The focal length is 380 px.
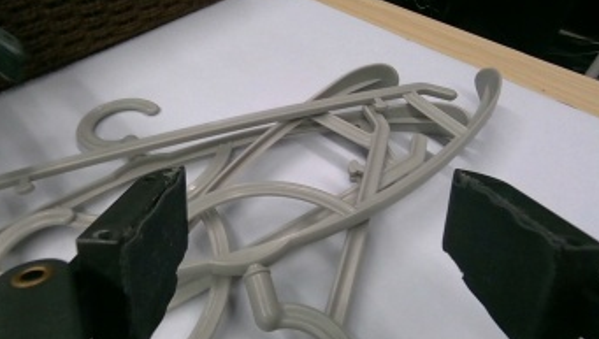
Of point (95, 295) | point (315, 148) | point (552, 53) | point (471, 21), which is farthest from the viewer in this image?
point (552, 53)

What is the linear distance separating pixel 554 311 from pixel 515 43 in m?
1.53

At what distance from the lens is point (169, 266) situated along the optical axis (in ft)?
0.27

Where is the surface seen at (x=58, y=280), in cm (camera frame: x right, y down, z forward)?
(-3.8, 1.8, 5.9)

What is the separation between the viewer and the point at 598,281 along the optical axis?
0.223 feet

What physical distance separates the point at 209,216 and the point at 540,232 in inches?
7.11

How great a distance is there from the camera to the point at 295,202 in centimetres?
24.7

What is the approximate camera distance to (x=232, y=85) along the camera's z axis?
329mm

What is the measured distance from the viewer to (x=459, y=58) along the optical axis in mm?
404

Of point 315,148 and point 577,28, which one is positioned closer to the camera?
point 315,148

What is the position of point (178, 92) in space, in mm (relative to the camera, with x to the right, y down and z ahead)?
(-104, -66, 321)

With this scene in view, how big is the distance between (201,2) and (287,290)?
341 mm

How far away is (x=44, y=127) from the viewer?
28.8cm

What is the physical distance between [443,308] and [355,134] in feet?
0.39

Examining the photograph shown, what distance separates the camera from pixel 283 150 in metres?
0.28

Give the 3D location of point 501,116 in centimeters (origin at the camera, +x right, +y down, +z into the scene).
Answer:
(16.0, -4.2, 31.0)

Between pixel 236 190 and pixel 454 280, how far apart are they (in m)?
0.13

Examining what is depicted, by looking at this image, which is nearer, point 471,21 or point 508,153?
point 508,153

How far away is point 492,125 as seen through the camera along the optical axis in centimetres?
30.2

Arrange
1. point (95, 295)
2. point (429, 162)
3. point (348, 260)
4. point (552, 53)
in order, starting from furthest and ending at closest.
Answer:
point (552, 53) > point (429, 162) > point (348, 260) > point (95, 295)

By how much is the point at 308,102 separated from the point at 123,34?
8.61 inches

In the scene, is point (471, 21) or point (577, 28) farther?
point (577, 28)

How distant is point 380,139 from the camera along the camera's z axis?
0.26m
